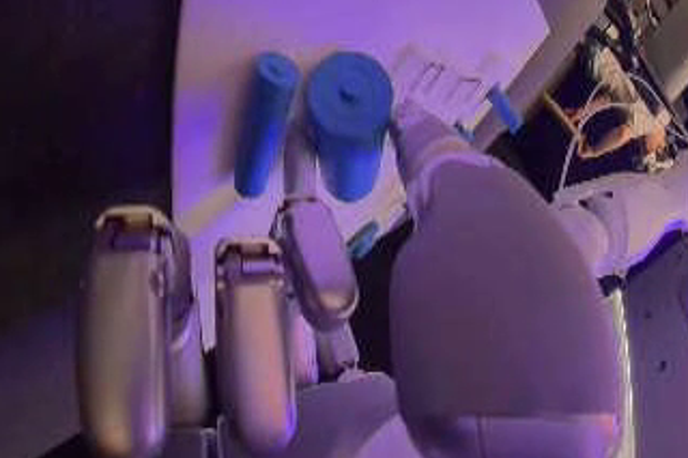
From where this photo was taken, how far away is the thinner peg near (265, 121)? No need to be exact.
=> From where the picture was taken, the thinner peg near (265, 121) is about 9cm away.
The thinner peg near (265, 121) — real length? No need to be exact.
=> Lengthwise, the thinner peg near (265, 121) comes in at around 5cm.
